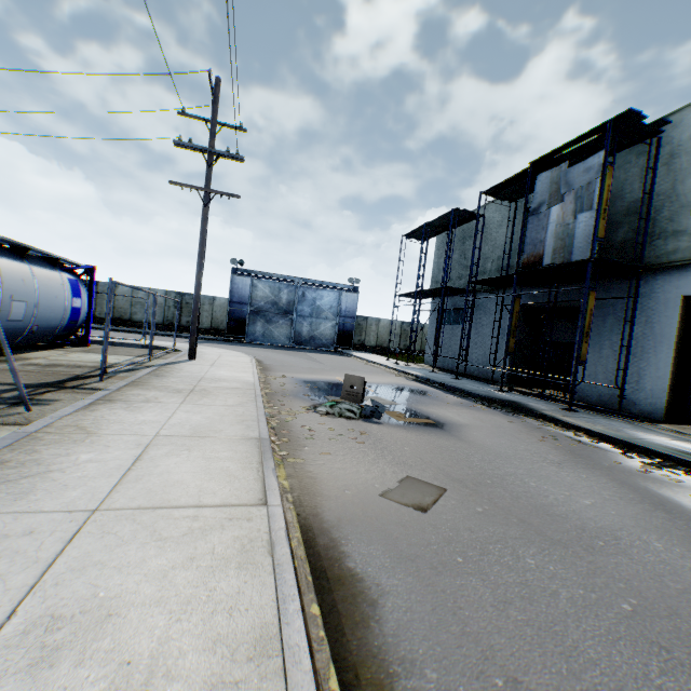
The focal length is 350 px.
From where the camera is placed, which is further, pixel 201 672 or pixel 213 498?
pixel 213 498

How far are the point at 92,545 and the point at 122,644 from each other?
3.01 feet

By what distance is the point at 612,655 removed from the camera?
218cm

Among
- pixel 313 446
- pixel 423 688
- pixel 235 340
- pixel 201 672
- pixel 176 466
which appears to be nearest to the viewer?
pixel 201 672

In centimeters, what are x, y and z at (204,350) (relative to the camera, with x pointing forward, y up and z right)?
(1666, -23, -679)

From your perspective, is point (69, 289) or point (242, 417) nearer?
point (242, 417)

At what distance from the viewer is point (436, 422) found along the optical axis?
800 centimetres

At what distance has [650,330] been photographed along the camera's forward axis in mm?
11445

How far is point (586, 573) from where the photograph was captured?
299cm

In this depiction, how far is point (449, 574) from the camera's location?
109 inches

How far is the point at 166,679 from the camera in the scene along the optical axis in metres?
1.54

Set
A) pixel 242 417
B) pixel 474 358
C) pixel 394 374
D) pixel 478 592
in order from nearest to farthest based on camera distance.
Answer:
pixel 478 592 < pixel 242 417 < pixel 394 374 < pixel 474 358

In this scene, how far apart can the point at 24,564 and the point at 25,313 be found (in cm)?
977

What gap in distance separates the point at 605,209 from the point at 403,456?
10.5 meters

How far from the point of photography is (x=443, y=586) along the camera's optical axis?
262cm

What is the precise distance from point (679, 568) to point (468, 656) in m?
2.68

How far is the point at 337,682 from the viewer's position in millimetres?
1815

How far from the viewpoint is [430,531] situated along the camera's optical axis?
3.37 m

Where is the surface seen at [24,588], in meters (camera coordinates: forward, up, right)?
(1.94, -1.36, -1.80)

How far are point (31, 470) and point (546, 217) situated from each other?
49.3ft

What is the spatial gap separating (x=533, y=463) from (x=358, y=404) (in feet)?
14.2

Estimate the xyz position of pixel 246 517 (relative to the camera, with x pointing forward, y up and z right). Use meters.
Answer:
(2.89, -1.44, -0.83)

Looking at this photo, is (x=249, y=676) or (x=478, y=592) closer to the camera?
(x=249, y=676)
